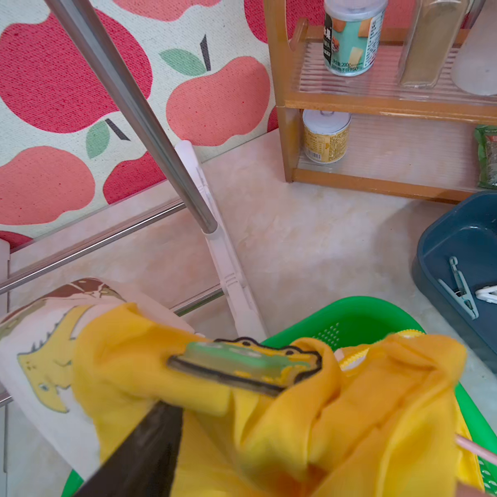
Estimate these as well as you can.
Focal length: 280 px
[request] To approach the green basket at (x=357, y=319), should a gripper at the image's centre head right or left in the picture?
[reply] right
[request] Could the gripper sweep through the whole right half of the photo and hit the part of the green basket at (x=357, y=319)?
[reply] yes
